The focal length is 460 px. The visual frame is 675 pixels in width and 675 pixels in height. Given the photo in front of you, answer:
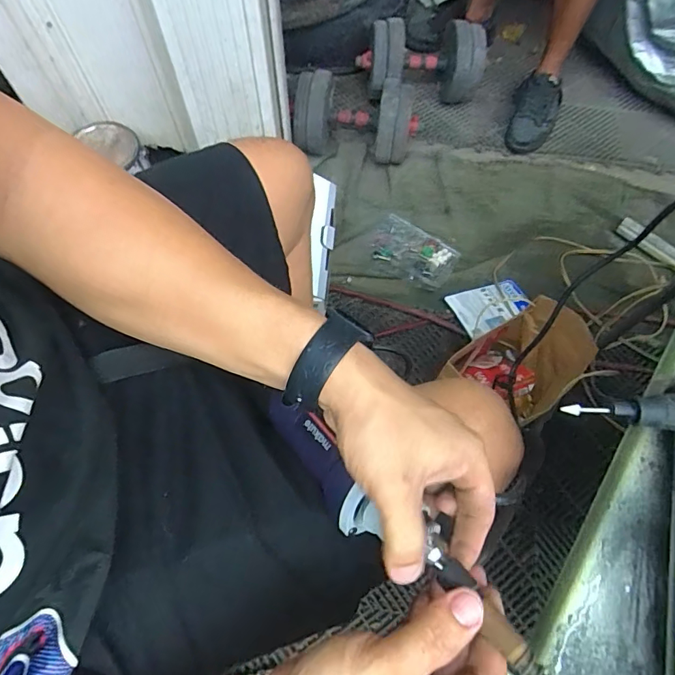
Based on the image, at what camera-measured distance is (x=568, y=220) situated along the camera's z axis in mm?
1187

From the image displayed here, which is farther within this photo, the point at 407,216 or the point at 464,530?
the point at 407,216

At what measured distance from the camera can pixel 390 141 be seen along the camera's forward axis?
115.8cm

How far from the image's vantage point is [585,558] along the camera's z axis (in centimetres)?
29.3

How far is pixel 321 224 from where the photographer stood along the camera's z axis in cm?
102.3

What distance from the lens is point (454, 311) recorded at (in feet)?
3.408

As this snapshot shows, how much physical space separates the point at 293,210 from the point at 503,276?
2.363 ft

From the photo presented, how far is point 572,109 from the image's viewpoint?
1.351m

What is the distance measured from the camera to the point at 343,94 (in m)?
1.351

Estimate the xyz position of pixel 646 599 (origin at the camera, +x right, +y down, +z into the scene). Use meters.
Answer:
(0.186, 0.157, 0.276)

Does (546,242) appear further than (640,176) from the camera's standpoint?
No

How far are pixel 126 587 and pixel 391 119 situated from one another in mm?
1101

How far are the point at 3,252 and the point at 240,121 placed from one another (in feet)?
2.425

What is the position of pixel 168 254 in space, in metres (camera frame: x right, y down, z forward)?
(-0.102, -0.050, 0.278)

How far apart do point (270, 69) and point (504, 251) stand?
67.0 centimetres

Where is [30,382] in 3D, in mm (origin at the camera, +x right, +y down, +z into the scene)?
(-177, 26, 265)

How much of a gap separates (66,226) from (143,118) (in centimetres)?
88.6

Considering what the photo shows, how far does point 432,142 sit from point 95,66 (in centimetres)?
83.3

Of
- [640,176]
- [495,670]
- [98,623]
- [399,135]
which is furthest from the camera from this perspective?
[640,176]

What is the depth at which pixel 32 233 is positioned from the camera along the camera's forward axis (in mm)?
274

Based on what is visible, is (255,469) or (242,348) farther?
(255,469)

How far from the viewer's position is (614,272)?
3.720 ft

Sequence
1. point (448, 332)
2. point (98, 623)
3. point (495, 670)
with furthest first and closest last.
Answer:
point (448, 332) → point (98, 623) → point (495, 670)
